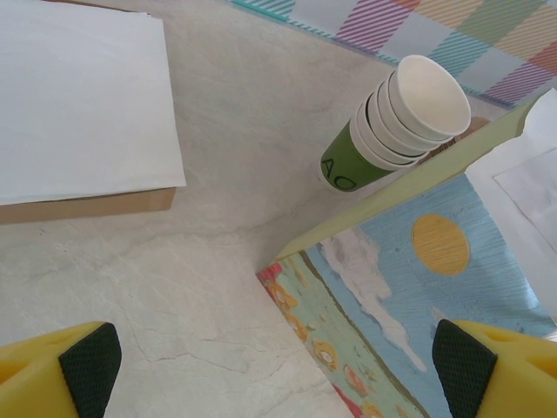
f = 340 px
Which side of the paper cup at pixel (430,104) is its far side from the gripper, right or left, as the camera sees it? Answer: right
From the camera's perspective, should a hand pushing the paper cup sideways away from the gripper start on its left or right side? Answer: left
